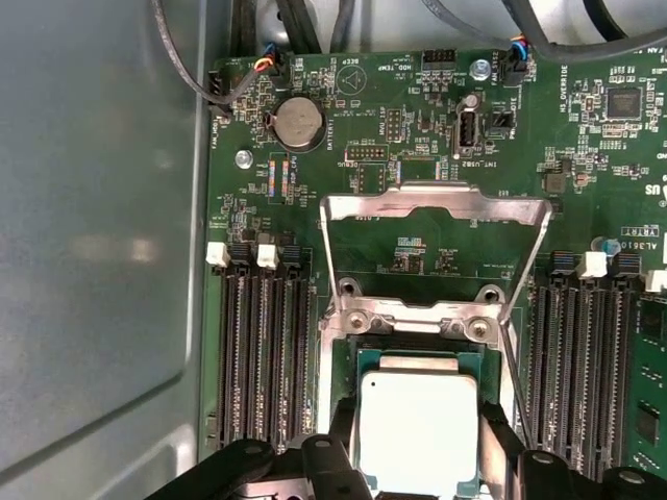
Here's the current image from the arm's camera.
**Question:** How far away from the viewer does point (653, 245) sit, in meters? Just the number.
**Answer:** 0.149

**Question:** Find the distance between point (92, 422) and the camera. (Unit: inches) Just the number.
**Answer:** 4.6

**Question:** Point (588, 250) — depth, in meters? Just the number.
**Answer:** 0.152

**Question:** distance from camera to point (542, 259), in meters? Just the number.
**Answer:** 0.154

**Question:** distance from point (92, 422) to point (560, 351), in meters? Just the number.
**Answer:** 0.157

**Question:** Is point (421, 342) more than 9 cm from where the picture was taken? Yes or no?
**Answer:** Yes

